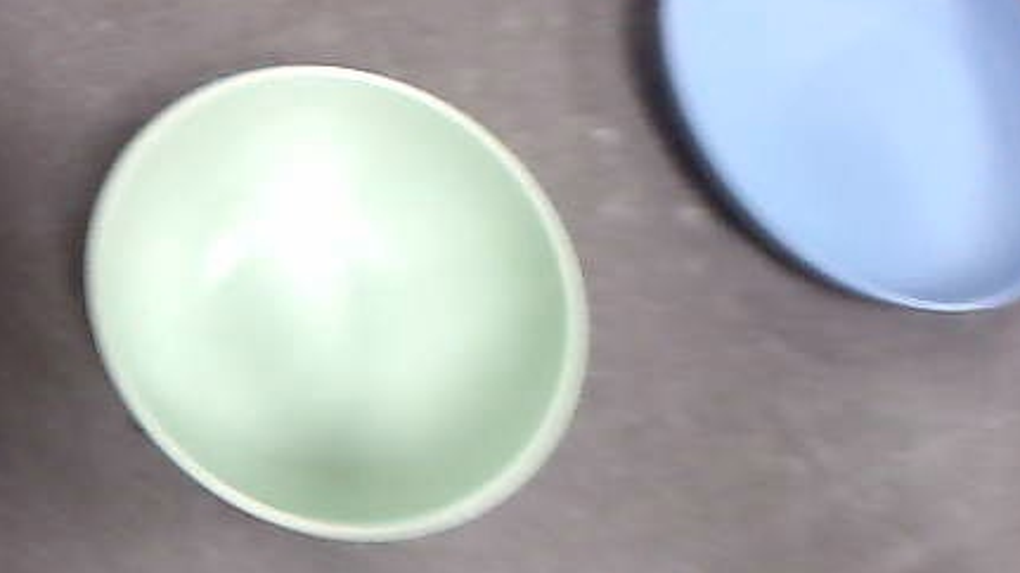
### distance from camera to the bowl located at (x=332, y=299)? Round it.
approx. 35 cm

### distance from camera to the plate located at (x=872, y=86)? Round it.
approx. 46 cm

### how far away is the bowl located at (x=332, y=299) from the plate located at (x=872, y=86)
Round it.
approx. 26 cm

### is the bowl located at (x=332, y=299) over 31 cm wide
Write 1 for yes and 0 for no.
0

